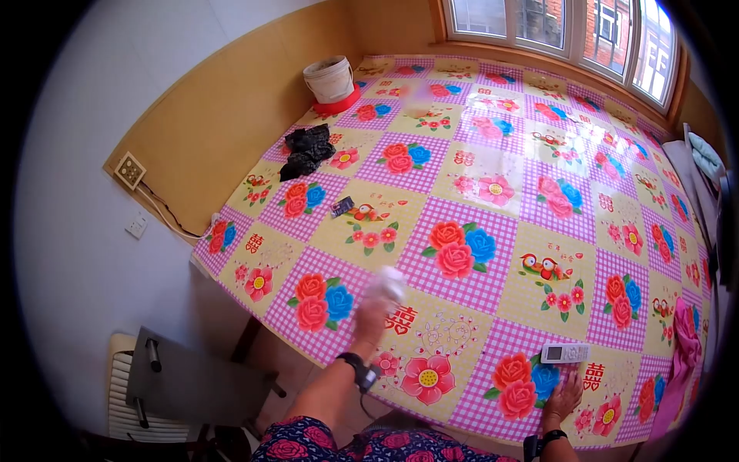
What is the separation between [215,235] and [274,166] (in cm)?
45.3

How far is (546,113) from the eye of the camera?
0.867 m

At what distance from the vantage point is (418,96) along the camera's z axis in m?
1.135

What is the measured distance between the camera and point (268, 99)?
1052 millimetres

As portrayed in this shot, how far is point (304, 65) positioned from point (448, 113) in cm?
89.3

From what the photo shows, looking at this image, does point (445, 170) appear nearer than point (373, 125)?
Yes

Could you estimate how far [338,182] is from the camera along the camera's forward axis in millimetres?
900

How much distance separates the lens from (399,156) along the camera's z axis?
0.900 metres

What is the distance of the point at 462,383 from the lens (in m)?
0.458

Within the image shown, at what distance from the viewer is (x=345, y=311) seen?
63.2 centimetres

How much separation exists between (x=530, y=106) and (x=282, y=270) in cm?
138.5

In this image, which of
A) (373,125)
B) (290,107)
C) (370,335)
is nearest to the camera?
(370,335)

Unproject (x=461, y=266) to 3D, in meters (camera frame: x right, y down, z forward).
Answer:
(0.238, 0.099, 0.621)

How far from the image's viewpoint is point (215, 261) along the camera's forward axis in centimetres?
85.1

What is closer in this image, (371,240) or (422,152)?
(371,240)

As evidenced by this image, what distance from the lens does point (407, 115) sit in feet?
3.467

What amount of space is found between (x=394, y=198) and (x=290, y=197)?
17.14 inches

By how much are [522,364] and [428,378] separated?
24.4 cm

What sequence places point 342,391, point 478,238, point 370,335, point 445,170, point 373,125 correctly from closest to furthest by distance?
point 342,391
point 370,335
point 478,238
point 445,170
point 373,125

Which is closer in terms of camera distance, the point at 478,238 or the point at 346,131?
the point at 478,238

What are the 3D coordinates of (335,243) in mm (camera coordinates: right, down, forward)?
(-130, 40, 758)

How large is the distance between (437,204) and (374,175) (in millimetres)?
274

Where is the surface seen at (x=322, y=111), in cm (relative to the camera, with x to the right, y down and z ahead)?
(-31.5, -71.6, 126.6)
